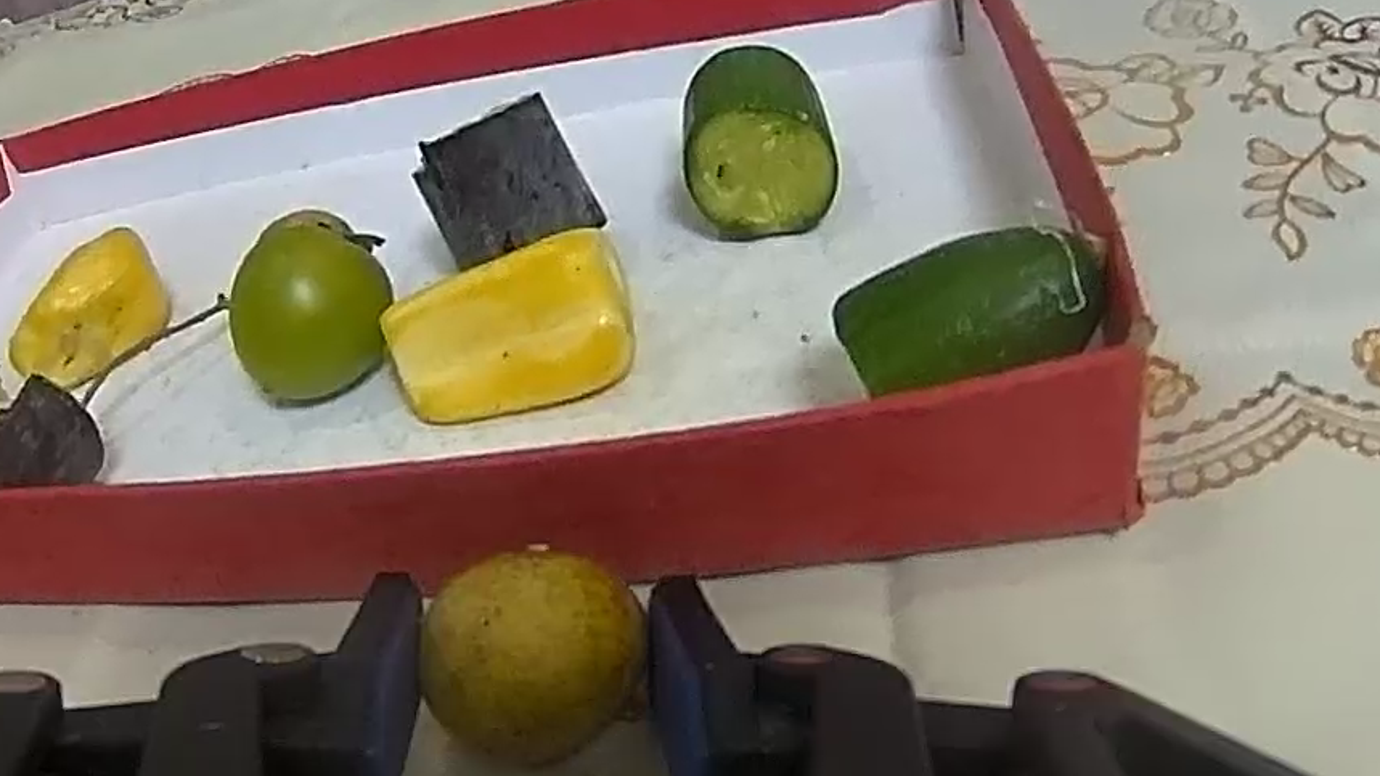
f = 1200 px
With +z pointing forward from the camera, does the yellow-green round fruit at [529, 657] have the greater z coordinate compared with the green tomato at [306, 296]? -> No.
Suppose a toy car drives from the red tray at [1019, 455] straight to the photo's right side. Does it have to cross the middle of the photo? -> No.
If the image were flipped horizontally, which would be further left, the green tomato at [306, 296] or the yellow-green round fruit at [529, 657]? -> The yellow-green round fruit.
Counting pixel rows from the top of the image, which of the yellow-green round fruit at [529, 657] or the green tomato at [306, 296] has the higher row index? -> The yellow-green round fruit.
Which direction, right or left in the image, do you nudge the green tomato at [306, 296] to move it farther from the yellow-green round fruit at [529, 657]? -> Left.
